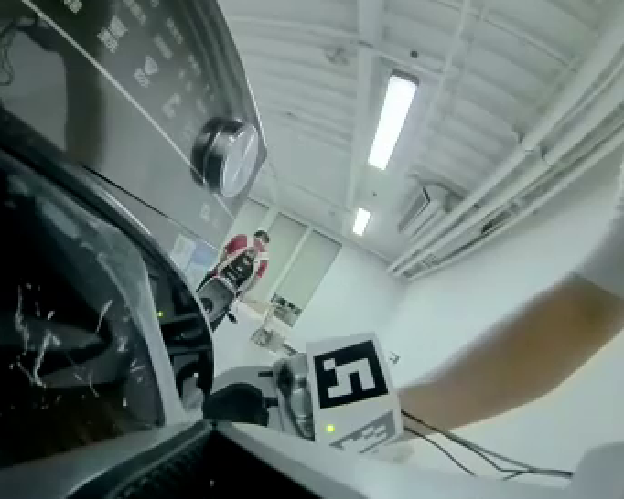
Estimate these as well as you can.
Q: Depth to point [339, 371], please.
A) 0.31 meters
B) 0.21 meters
A: B
Q: Checking: how far is point [129, 84] from my camera right now?
A) 0.11 meters
B) 0.18 meters
A: A
Q: From this vantage point, how far off is point [295, 254]?
A) 3.66 meters
B) 5.65 meters
A: B
Q: From where this photo was taken, how far away is point [200, 41]?
A) 0.14 meters
B) 0.60 meters
C) 0.29 meters
D) 0.07 meters
A: A
Q: Compared to point [405, 147], how much farther from the lens is point [370, 293]?
A) 2.63 meters
B) 1.72 meters
C) 1.12 meters
D) 0.73 meters
A: A
Q: What's the depth to point [326, 311]?
A) 10.11 meters
B) 5.40 meters
C) 18.95 meters
A: B
Q: Length of the straight line joining point [405, 147] and point [326, 311]?
A) 3.41 meters
B) 1.72 meters
A: A
